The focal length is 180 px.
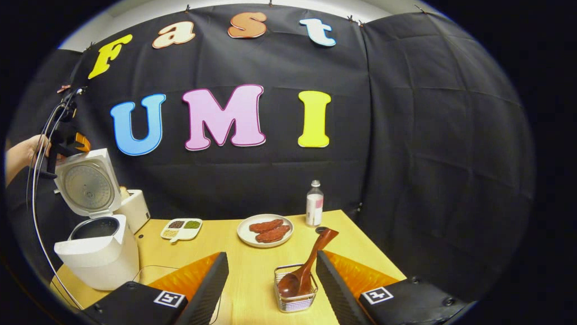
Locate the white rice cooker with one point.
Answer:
[99,249]

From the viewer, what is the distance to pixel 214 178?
0.749 m

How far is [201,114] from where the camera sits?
0.685m

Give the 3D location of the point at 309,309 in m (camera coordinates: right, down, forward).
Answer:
(0.059, 0.354, 0.261)

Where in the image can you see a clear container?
(219, 316)

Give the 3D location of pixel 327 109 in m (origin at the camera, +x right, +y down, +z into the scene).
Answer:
(0.200, -0.300, 0.856)

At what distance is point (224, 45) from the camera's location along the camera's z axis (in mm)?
652

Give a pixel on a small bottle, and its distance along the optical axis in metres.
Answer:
[314,203], 0.618 metres

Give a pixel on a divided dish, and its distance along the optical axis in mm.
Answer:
(181, 228), 560 mm

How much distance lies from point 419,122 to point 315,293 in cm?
88.6

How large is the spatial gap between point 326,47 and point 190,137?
0.912 m

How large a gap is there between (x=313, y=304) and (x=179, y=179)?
750 mm

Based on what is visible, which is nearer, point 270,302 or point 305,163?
point 270,302

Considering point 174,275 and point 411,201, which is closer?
point 174,275

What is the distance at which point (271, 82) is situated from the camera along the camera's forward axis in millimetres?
756

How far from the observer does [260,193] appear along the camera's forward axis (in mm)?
818

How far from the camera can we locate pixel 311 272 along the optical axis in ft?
1.276

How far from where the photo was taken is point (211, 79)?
671mm

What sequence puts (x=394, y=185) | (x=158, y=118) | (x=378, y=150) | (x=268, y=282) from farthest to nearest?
1. (x=378, y=150)
2. (x=394, y=185)
3. (x=158, y=118)
4. (x=268, y=282)

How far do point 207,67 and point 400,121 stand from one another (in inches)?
38.51

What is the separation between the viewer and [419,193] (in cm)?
67.2

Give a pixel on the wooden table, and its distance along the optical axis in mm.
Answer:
(247, 272), 389 mm

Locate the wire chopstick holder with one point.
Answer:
(294, 301)
